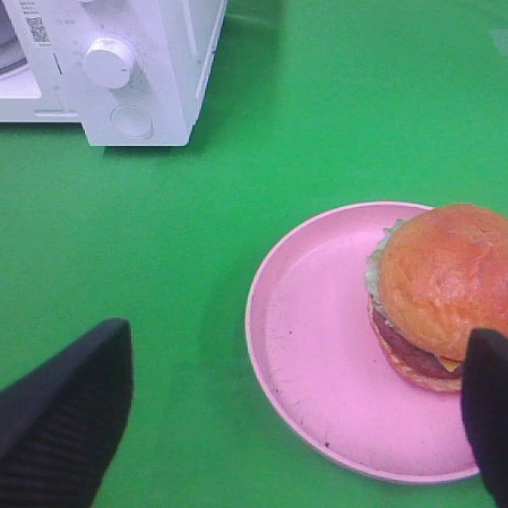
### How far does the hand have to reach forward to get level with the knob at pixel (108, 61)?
About 35 cm

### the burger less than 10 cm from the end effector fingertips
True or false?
False

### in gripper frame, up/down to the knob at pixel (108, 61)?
Up by 3 cm

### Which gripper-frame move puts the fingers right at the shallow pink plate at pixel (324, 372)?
Right by 2 cm, down by 16 cm, forward by 21 cm

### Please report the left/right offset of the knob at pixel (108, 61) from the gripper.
Left by 14 cm

